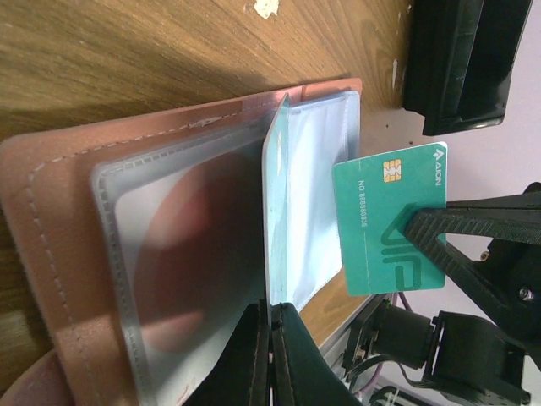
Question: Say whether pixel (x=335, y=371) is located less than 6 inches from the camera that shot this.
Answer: no

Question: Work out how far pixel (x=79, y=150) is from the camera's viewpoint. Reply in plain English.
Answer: The camera is 2.2 inches from pixel (x=79, y=150).

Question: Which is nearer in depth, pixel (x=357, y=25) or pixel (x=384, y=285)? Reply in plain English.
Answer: It looks like pixel (x=357, y=25) is nearer.

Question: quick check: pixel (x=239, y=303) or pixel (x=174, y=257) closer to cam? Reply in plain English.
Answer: Pixel (x=174, y=257) is nearer.

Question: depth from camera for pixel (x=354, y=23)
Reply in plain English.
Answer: That's 6.2 inches.

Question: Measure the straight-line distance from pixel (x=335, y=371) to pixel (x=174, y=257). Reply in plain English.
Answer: 11.6 inches or so.

